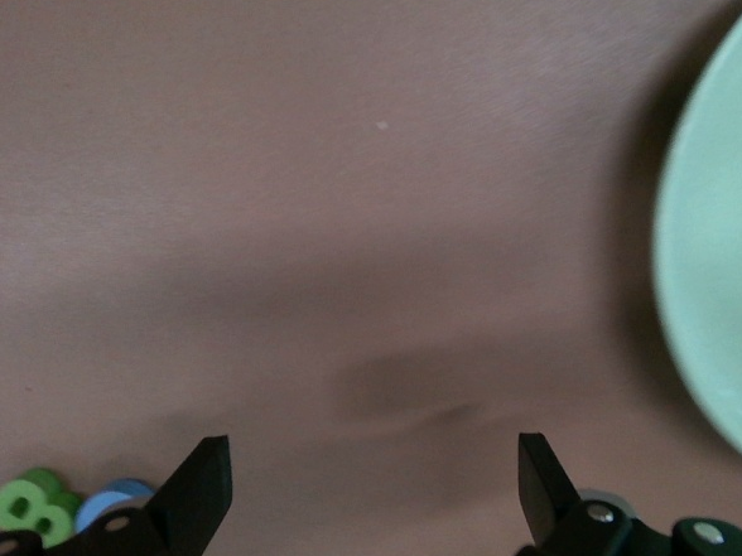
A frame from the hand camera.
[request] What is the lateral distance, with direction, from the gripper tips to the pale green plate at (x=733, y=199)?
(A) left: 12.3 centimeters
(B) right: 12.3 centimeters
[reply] (B) right: 12.3 centimeters
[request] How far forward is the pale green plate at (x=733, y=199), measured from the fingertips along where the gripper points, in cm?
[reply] 1.0 centimeters
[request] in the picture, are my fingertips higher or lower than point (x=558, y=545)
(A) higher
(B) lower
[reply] (A) higher
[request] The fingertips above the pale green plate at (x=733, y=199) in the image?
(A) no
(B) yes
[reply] (A) no
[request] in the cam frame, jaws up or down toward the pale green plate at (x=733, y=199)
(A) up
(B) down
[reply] (A) up
